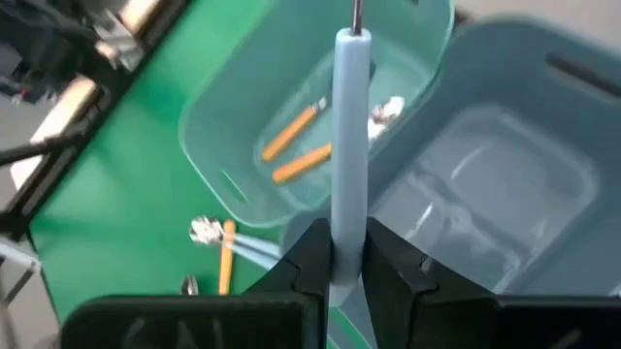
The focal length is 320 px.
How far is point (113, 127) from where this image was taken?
0.592 meters

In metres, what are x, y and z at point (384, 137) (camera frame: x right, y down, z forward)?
(0.066, -0.038, 0.291)

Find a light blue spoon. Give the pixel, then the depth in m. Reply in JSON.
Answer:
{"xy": [351, 127], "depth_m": 0.082}

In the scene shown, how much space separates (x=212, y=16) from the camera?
543 mm

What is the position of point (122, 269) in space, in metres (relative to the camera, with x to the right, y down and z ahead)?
(-0.307, 0.148, 0.501)

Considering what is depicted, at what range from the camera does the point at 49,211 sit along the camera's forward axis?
24.43 inches

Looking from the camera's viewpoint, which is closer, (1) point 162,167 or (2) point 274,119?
(2) point 274,119

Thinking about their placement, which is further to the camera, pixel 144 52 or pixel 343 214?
pixel 144 52

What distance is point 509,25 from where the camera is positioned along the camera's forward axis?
0.236m

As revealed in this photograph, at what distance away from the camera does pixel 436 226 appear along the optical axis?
1.058ft

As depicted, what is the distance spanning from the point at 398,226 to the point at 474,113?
0.467 ft

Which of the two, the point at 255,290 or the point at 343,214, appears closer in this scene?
the point at 255,290

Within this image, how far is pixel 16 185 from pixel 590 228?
961mm

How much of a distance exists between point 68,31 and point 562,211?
695 millimetres

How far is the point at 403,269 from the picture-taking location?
0.223ft

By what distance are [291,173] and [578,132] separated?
29.1cm

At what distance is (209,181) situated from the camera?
1.036ft

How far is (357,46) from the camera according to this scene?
0.256 feet
